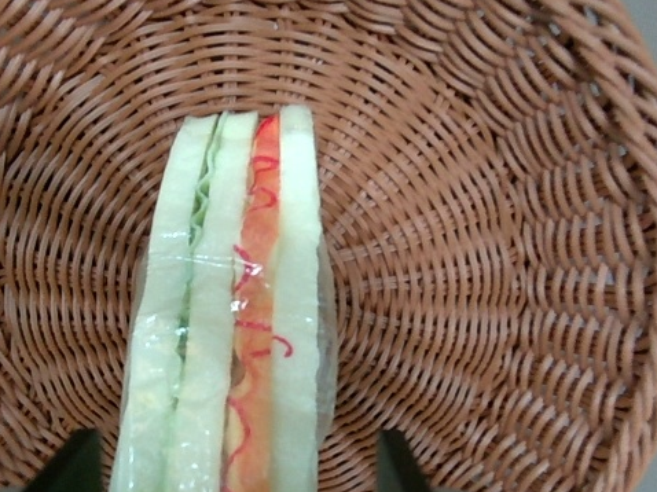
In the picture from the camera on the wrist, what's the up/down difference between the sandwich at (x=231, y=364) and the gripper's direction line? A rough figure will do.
up 33 millimeters
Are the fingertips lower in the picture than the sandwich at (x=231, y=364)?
yes
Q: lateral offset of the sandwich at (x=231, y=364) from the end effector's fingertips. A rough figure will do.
left 1 millimeter
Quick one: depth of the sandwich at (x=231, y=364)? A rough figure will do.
136 millimeters
